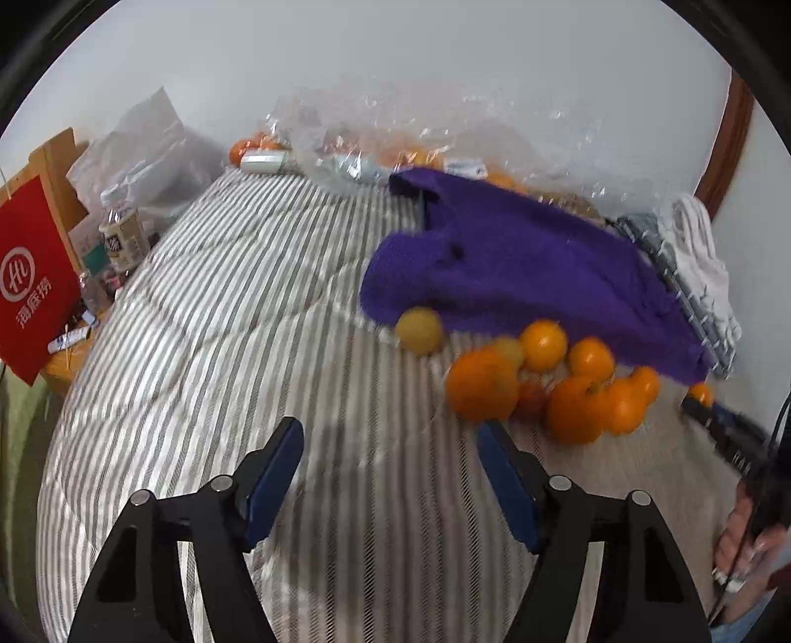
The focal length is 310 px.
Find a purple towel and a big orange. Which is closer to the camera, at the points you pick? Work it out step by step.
Purple towel: pixel (498, 259), depth ≈ 25.6 cm
Big orange: pixel (482, 387), depth ≈ 14.3 cm
Comparison: 14.3 < 25.6
Answer: big orange
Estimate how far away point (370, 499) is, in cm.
12.5
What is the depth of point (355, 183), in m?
0.317
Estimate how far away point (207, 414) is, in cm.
13.4
